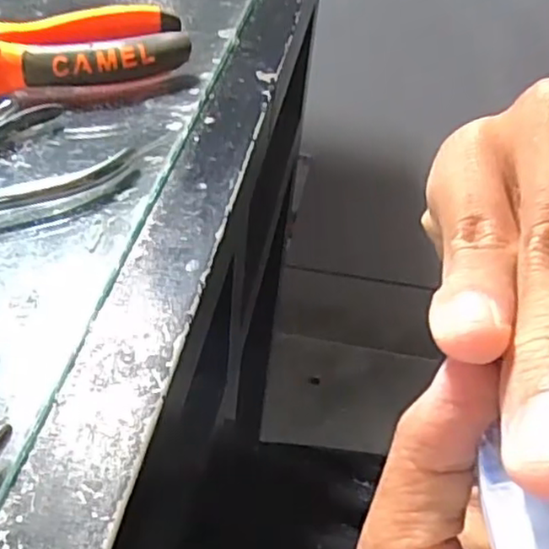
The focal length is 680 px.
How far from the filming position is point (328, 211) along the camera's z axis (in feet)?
3.393

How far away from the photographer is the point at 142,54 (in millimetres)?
319

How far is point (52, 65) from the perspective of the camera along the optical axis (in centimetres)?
30.7

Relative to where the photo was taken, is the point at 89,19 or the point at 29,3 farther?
the point at 29,3

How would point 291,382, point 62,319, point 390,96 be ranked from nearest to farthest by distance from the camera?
point 62,319, point 390,96, point 291,382

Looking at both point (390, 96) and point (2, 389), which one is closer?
point (2, 389)

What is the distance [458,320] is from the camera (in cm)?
10.9

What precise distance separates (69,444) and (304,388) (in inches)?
38.45

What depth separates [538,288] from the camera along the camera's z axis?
11.4cm

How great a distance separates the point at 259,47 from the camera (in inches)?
14.94

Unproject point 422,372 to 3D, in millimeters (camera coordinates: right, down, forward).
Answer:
(250, 168, 1205)

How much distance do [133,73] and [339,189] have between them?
71.0 cm

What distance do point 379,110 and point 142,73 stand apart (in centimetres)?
69.0

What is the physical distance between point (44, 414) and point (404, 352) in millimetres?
1076

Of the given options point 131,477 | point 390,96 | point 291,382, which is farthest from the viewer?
point 291,382

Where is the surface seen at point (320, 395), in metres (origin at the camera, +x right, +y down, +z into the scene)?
(0.073, 0.202, 1.145)

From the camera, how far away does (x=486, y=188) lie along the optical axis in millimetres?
143

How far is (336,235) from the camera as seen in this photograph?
1073mm

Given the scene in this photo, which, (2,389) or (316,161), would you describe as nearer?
(2,389)

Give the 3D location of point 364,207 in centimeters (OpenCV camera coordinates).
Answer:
(13.4, -10.1, 104.4)

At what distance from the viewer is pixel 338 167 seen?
0.977m

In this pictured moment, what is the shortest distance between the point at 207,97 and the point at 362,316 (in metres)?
0.889

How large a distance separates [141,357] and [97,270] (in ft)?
0.143
